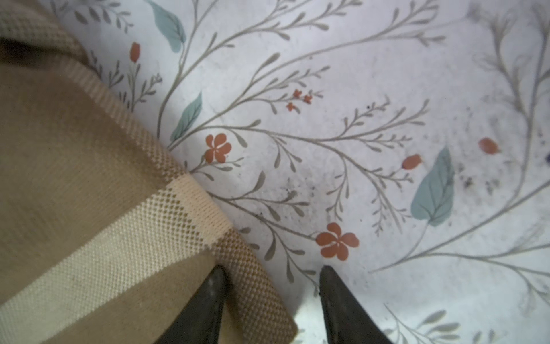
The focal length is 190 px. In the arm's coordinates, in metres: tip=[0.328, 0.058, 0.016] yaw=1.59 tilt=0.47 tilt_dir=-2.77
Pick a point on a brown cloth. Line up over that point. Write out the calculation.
Brown cloth: at (115, 233)
Spot straight below the gripper: (274, 278)
Error right in the image ~ -0.076 m
Error up in the image ~ 0.020 m
Image right, in the arm's axes = (cos(yaw), sin(yaw)) = (cos(1.59), sin(1.59)) = (-0.019, 1.000)
Image up, in the arm's axes = (-sin(yaw), cos(yaw)) = (-1.000, -0.019)
Move = error right * image right + error up * image up = -0.076 * (-0.019, 1.000) + 0.020 * (-1.000, -0.019) = (-0.019, -0.076) m
Goal = tip + move = (0.328, 0.058) + (-0.019, -0.076) = (0.309, -0.018) m
Distance to move = sqrt((-0.019)**2 + (-0.076)**2) = 0.078 m
Already lined up (within 0.02 m)? 0.078 >= 0.02, so no
